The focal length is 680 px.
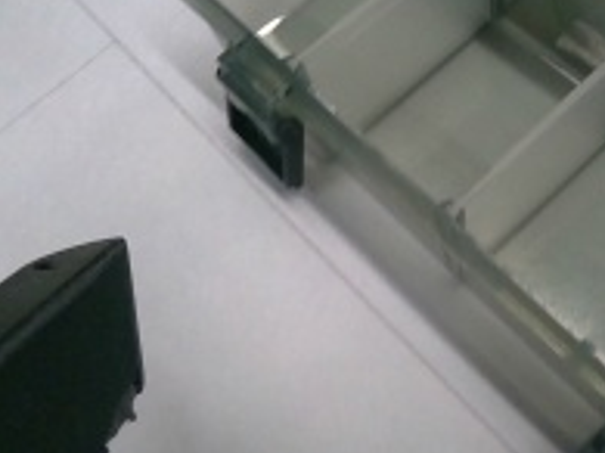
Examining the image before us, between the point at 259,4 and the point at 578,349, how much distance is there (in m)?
0.143

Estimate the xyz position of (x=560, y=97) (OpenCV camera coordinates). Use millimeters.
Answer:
(68, -34, 170)

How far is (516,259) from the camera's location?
157mm

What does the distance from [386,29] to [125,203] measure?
8.6 centimetres

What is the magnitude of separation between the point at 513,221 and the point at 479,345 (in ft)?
0.099

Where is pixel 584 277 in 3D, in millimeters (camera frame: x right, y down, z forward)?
(67, 12, 151)

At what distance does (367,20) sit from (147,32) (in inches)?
3.58

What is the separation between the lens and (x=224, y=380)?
6.55 inches

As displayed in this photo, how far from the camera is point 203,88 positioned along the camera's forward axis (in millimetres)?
202

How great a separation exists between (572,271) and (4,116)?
0.555 feet

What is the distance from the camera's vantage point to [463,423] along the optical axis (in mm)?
148

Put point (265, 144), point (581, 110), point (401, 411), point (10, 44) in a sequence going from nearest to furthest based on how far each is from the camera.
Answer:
1. point (581, 110)
2. point (401, 411)
3. point (265, 144)
4. point (10, 44)

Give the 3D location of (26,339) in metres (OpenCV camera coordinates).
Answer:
(-0.027, 0.011, 0.071)

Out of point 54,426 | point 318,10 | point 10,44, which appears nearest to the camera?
point 54,426

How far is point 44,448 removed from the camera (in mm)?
73

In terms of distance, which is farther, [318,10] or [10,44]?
[10,44]

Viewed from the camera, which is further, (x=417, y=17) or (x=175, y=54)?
(x=175, y=54)

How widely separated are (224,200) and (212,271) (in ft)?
0.066

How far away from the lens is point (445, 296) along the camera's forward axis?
160 mm

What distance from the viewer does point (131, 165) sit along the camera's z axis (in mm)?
197

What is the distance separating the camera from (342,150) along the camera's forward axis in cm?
14.8

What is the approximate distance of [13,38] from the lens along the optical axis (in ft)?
0.744

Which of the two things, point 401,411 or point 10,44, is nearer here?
point 401,411
